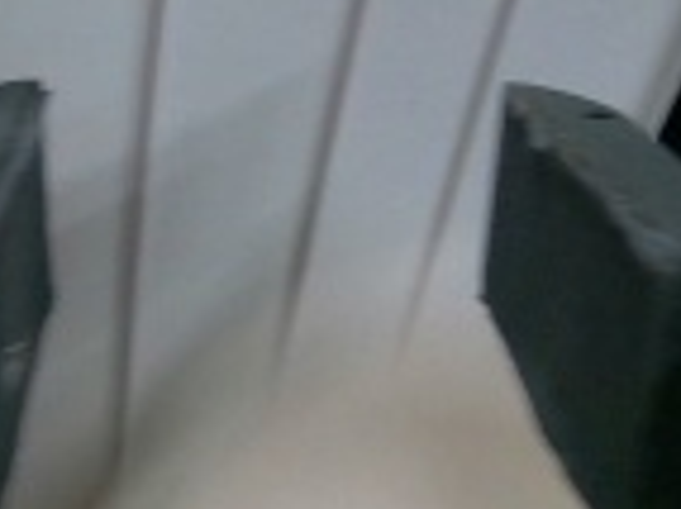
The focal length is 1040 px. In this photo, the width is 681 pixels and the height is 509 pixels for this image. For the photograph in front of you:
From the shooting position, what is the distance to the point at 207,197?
0.450 ft

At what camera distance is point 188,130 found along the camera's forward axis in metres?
0.127

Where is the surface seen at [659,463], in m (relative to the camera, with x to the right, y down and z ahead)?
(0.025, 0.016, 0.087)

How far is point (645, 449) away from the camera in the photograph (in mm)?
86

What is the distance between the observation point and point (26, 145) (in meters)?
0.086

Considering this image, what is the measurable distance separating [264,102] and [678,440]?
6.9cm

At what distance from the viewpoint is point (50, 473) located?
14.8 cm

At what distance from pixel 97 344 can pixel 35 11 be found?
55mm

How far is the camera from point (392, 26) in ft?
0.462

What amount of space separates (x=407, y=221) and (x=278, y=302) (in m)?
0.026

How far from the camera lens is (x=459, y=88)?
16.0 cm

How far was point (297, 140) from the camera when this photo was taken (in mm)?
142

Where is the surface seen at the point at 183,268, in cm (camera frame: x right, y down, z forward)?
(-2.2, 0.2, 14.3)

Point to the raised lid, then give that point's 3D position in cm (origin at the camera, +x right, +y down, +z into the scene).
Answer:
(245,11), at (-1.2, -2.9, 12.1)
